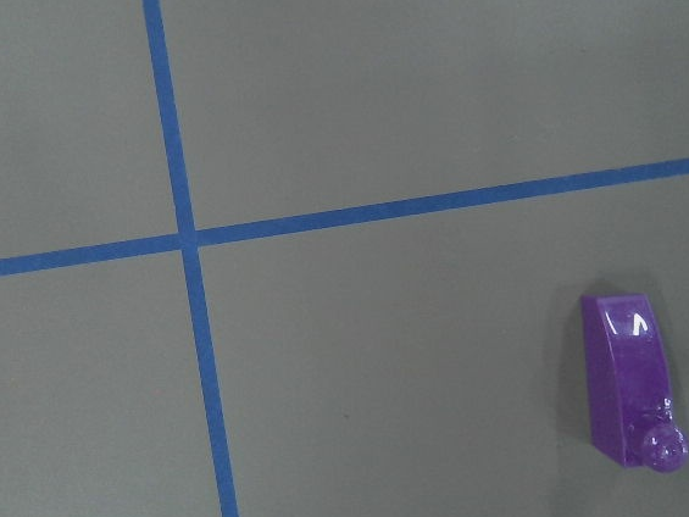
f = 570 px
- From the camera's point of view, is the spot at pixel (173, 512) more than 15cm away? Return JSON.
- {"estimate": true}
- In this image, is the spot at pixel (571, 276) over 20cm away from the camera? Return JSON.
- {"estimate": true}
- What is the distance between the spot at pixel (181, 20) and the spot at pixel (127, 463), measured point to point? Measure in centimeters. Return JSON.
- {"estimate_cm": 26.7}
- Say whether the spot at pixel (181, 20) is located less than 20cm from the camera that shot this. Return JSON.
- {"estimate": false}
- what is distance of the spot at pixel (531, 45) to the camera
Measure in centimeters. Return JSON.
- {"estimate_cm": 34.7}
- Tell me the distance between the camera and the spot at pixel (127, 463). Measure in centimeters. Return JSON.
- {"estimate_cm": 33.9}
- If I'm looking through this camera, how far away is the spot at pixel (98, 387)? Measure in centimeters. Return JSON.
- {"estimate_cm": 33.7}
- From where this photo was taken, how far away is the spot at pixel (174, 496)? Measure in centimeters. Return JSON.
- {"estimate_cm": 34.0}
